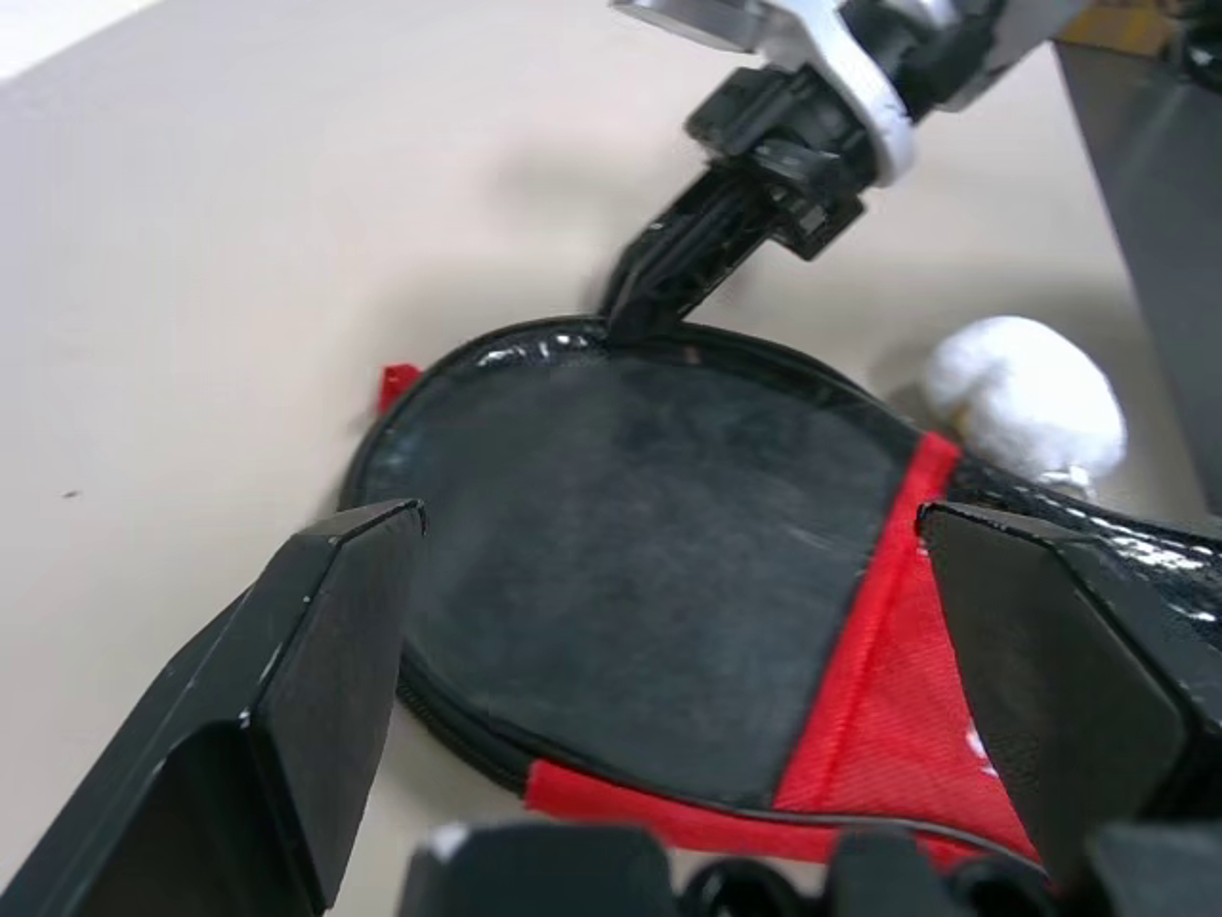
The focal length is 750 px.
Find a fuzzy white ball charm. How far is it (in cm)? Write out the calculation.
Pixel: (1028, 402)
Endpoints: (942, 343), (1120, 462)
Apparent size = √((1120 - 942)² + (462 - 343)²) = 214 px
Physical size ≈ 7.1 cm
Distance from the camera = focal length × physical size / apparent size = 750 × 7.1 / 214 = 24.9 cm
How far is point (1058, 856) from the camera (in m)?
0.072
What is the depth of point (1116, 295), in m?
0.348
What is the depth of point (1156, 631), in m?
0.065
